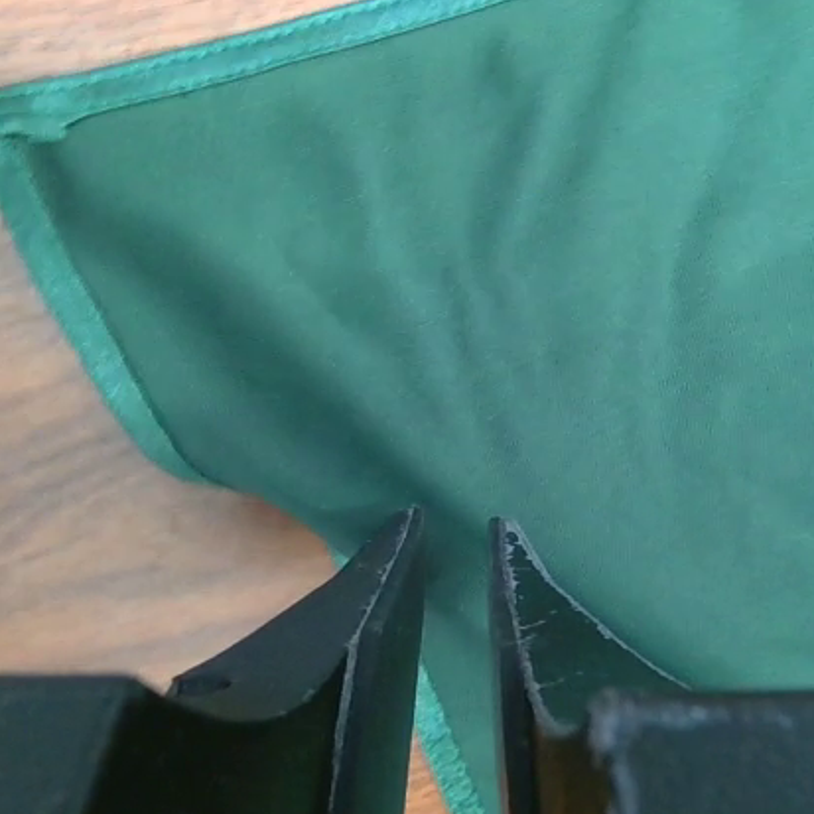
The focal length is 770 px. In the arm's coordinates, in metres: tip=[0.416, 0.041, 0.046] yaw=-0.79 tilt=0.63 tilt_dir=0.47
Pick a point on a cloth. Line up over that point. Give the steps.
Cloth: pixel (684, 251)
Going straight down, the gripper lands at: (430, 477)
Offset right in the image ≈ 0.059 m
Offset up in the image ≈ 0.051 m
Image right, in the arm's axes = (cos(yaw), sin(yaw)) = (cos(-0.79), sin(-0.79)) = (0.704, -0.710)
Image up, in the arm's axes = (-sin(yaw), cos(yaw)) = (0.710, 0.704)
Move = offset right × image right + offset up × image up = 0.059 × (0.704, -0.710) + 0.051 × (0.710, 0.704) = (0.078, -0.006) m
Goal = tip + move = (0.416, 0.041) + (0.078, -0.006) = (0.494, 0.035) m
Length of the move = √(0.078² + (-0.006)²) = 0.078 m
Lined up to begin with (within 0.02 m)? 0.078 ≥ 0.02, so no
